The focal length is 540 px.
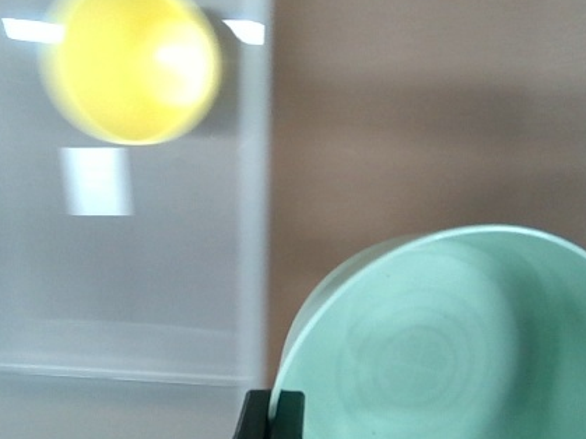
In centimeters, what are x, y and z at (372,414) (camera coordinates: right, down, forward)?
(2.9, 7.2, 19.6)

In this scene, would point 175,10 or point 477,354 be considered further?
point 175,10

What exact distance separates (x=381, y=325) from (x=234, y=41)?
21.9 cm

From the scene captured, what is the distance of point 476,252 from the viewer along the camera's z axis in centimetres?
18.3

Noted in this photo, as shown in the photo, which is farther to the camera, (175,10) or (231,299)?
(231,299)

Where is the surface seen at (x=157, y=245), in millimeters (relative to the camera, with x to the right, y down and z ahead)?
(-93, 18, 374)

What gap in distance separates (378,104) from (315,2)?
7.2 centimetres

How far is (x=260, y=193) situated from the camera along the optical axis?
1.185 ft

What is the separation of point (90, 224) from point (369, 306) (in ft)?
0.817

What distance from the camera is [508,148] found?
34.5 cm

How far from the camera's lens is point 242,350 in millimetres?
391

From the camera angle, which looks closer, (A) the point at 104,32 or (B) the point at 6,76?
(A) the point at 104,32

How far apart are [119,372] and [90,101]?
0.215 metres

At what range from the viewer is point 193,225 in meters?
0.369

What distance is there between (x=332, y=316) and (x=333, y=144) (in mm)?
182

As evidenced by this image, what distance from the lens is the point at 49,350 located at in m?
0.401

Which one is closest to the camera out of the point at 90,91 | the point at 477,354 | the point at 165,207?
the point at 477,354

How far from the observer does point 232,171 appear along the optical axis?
0.358 m

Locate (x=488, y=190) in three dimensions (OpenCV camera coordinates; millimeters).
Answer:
(129, -19, 352)

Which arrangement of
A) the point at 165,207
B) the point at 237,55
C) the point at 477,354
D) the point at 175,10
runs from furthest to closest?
the point at 165,207 > the point at 237,55 > the point at 175,10 > the point at 477,354

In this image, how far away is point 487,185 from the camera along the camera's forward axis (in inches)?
13.84

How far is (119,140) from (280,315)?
0.174 m

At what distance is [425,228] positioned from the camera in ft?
1.186
